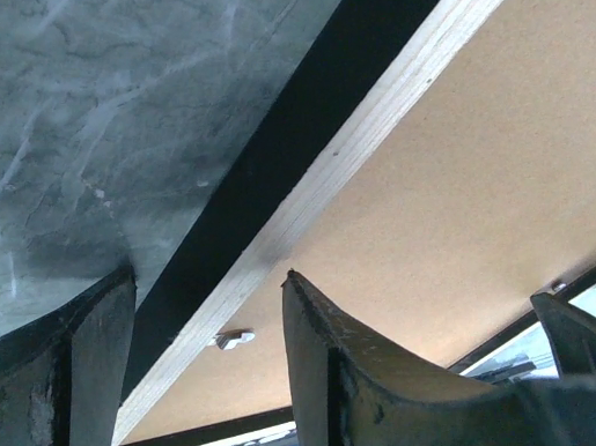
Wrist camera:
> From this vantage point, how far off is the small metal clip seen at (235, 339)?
212 mm
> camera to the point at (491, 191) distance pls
217 mm
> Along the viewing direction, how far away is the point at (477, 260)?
281 mm
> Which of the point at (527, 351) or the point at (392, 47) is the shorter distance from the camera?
the point at (392, 47)
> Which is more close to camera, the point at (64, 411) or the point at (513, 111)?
the point at (64, 411)
